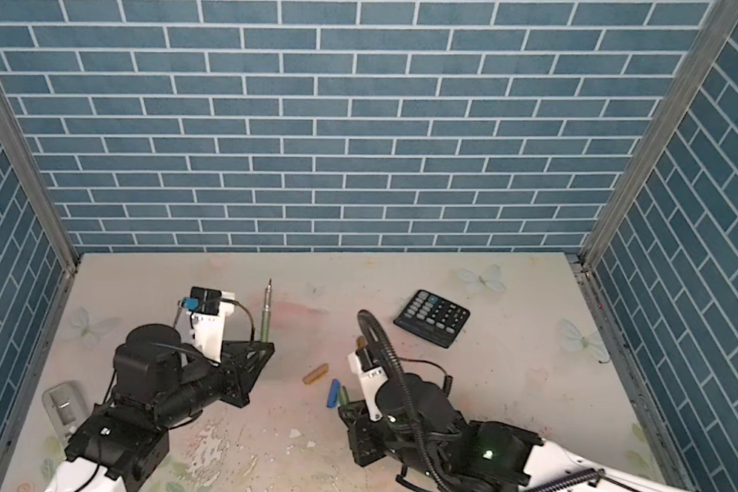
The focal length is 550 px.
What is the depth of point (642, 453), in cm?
95.3
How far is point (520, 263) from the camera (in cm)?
124.2
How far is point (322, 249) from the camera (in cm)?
126.3
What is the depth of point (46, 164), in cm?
107.8
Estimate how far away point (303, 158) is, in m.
1.07
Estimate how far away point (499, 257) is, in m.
1.25
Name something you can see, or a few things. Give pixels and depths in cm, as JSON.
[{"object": "black calculator", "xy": [437, 319], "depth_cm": 109.9}]
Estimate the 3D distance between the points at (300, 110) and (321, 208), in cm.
23.6
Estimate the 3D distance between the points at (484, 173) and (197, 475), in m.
0.79
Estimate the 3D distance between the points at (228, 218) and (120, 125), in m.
0.29
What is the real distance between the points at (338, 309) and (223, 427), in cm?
34.3
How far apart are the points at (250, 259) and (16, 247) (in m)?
0.47
